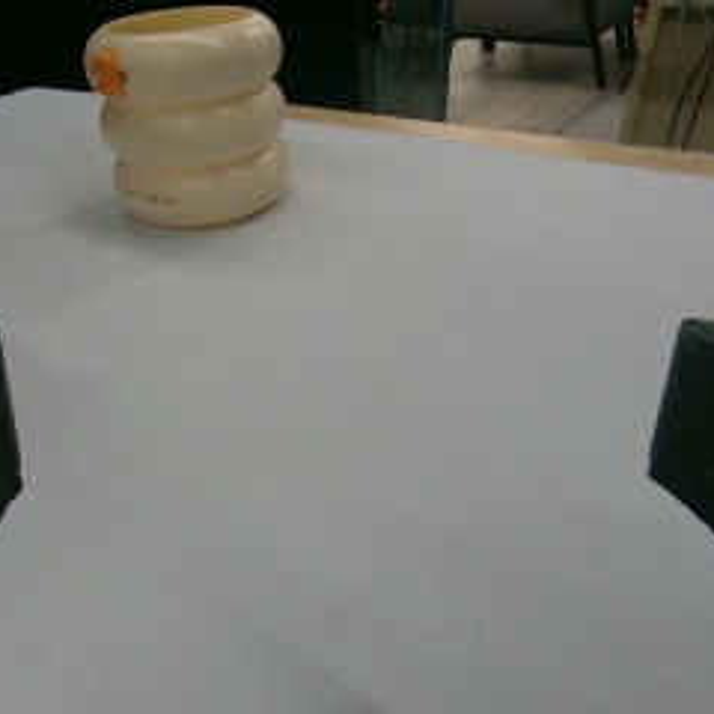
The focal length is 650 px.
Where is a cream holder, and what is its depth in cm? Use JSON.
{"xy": [179, 63], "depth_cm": 30.6}
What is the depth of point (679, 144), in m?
1.362
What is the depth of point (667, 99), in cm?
134.2
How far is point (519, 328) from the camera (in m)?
0.261
